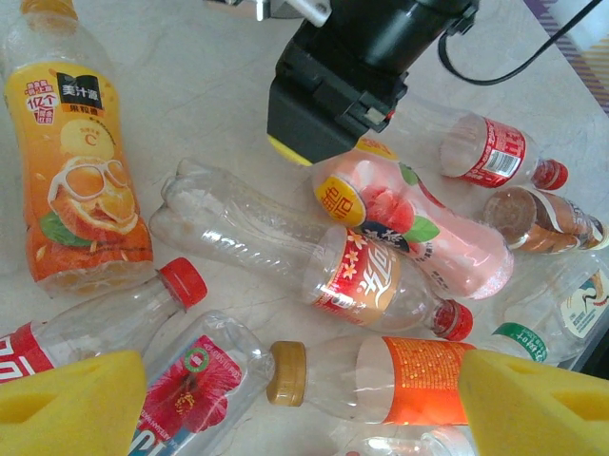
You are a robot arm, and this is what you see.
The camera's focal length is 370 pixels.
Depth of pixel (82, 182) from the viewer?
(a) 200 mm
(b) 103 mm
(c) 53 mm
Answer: a
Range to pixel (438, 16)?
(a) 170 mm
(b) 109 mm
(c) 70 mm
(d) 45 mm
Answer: a
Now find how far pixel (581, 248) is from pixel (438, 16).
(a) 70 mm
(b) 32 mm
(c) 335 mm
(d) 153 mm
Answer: c
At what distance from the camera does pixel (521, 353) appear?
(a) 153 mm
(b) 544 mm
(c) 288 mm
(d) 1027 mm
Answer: c
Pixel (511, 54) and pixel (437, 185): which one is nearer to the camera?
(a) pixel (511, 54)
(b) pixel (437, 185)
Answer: b
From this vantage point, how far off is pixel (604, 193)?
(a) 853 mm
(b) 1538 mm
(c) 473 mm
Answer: c
